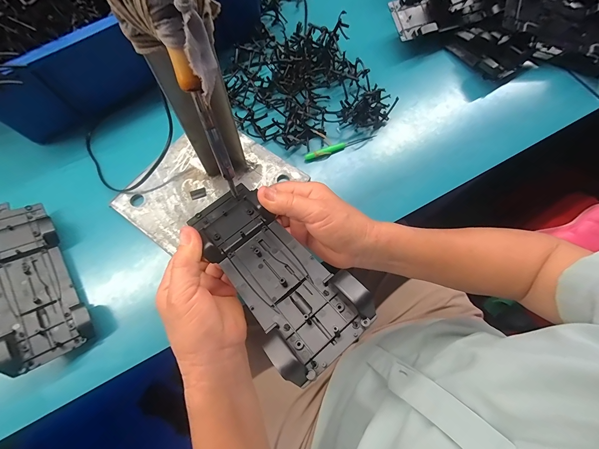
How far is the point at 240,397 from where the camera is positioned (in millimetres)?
244

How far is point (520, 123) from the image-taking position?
446mm

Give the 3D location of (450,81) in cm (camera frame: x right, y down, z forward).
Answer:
(25.8, -24.4, 47.3)

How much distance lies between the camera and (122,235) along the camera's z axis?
356 millimetres

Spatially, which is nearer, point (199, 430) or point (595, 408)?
point (595, 408)

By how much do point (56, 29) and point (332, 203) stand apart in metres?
0.396

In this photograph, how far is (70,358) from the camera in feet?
1.000

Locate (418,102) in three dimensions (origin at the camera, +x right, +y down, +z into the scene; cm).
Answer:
(19.6, -20.0, 45.4)

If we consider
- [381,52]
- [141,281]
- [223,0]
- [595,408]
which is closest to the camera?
[595,408]

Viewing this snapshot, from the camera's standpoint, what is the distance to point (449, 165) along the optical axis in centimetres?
41.9

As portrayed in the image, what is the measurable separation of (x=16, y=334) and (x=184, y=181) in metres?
0.238

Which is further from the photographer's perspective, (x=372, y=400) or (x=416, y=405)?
(x=372, y=400)

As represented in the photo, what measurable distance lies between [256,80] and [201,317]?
0.364 meters

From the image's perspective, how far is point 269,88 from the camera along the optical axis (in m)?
0.440

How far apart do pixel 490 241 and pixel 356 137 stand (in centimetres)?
23.2

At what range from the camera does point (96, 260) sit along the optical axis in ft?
1.125

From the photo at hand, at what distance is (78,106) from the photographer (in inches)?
15.21

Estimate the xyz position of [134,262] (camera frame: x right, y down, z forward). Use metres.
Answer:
(-0.206, 0.047, 0.345)

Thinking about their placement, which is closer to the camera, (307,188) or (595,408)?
(595,408)

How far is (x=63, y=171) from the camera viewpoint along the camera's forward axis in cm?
39.2

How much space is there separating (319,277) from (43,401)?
326 mm

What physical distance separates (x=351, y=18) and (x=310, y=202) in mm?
433

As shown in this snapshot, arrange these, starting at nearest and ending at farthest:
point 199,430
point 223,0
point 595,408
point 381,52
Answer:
point 595,408, point 199,430, point 223,0, point 381,52
